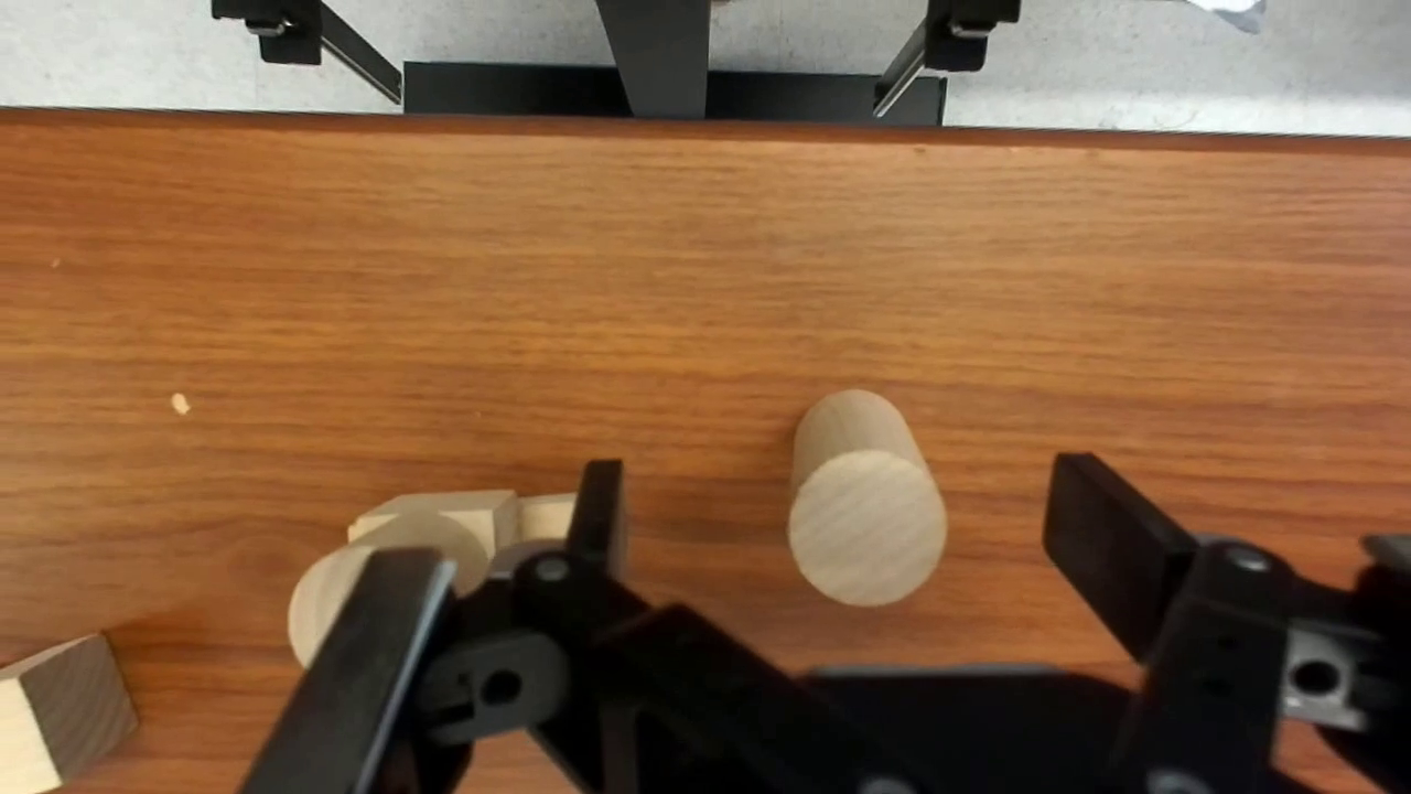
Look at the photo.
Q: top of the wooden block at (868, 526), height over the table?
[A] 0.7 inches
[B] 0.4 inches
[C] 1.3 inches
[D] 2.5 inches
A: D
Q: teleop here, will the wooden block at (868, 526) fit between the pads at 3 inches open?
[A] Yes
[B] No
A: A
